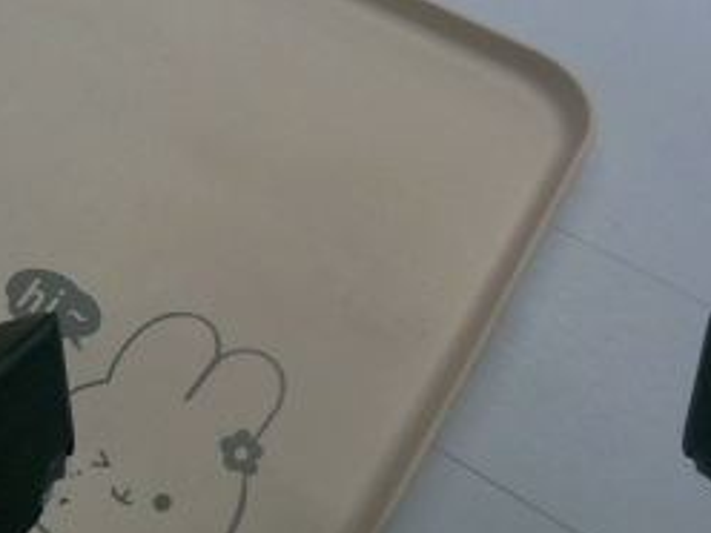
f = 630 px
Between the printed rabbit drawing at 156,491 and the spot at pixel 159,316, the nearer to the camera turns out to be the printed rabbit drawing at 156,491.
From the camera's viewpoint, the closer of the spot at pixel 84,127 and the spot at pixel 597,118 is the spot at pixel 84,127.
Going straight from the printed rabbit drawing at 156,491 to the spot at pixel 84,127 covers five inches.
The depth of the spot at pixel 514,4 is eleven inches.
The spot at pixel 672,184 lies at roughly ten inches from the camera.
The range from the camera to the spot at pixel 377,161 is nine inches.
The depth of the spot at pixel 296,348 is seven inches.
